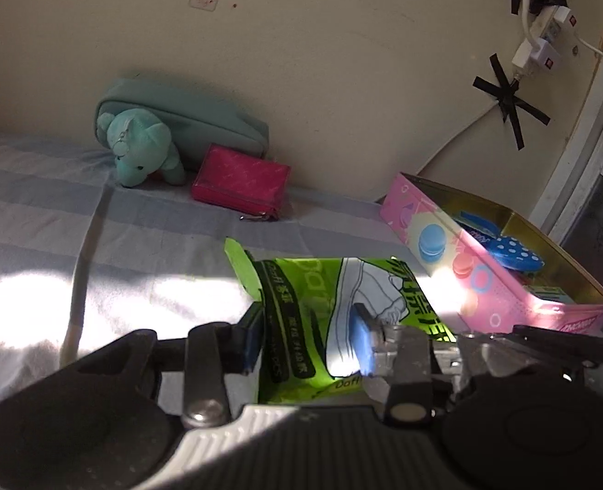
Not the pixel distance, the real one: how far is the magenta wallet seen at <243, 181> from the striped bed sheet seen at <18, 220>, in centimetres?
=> The distance is about 22.6 centimetres.
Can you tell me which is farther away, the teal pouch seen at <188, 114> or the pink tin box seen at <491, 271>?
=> That would be the teal pouch.
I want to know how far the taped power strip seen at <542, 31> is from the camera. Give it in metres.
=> 0.348 metres.
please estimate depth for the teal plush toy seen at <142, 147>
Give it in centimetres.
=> I'd estimate 27.8 centimetres.
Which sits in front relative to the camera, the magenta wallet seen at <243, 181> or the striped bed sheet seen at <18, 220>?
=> I'd say the striped bed sheet.
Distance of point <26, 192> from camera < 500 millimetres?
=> Yes
